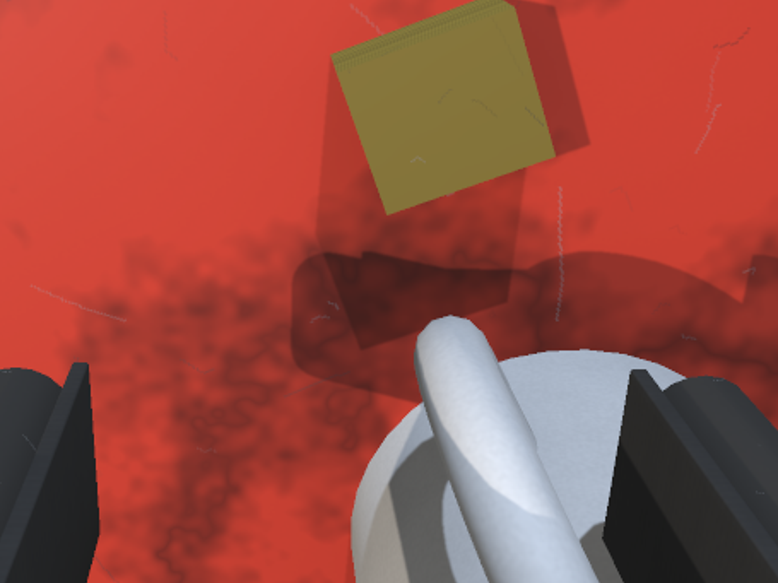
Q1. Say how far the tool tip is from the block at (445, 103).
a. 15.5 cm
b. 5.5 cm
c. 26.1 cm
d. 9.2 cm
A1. b

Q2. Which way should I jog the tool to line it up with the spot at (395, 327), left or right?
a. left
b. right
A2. b

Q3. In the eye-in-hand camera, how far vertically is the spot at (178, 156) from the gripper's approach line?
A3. 2.0 cm up

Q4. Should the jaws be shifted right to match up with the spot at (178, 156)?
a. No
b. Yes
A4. a

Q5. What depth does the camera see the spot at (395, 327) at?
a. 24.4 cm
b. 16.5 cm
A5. b

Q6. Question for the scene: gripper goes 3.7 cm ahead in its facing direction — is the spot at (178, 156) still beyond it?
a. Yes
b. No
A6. a

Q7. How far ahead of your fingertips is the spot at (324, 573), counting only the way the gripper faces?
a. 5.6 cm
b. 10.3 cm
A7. a

